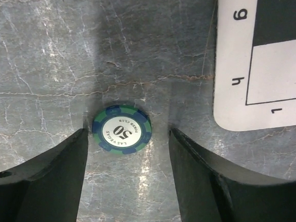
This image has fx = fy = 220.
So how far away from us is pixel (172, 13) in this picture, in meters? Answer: 0.112 meters
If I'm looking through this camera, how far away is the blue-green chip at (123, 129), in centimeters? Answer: 14.7 centimeters
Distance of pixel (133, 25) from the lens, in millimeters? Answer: 114 millimeters
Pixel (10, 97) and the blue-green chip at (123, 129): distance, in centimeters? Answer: 7.4 centimeters
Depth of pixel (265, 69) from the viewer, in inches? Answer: 5.1 inches
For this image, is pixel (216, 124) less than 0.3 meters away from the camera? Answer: yes
